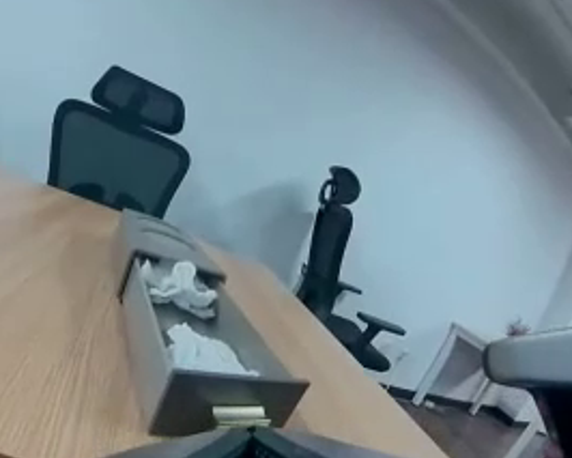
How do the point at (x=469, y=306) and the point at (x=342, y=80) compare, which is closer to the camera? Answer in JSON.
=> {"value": "point at (x=342, y=80)"}
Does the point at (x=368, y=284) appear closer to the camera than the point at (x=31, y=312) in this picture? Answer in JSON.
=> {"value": false}
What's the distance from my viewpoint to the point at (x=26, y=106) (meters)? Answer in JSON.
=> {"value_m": 1.28}
